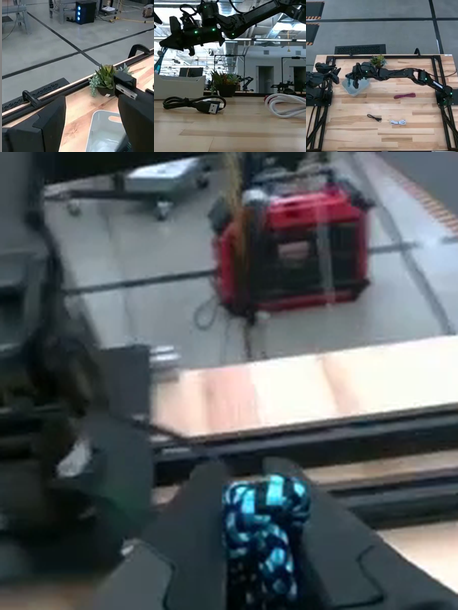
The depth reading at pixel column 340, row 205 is 2.03 meters.
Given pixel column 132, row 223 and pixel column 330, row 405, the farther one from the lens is pixel column 132, row 223.
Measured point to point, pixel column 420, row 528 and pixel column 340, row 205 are 1.80 meters apart.
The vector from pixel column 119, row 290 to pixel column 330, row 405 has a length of 2.15 meters.
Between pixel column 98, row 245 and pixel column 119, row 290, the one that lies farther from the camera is pixel column 98, row 245.
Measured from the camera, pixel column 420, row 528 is 0.35 meters away.
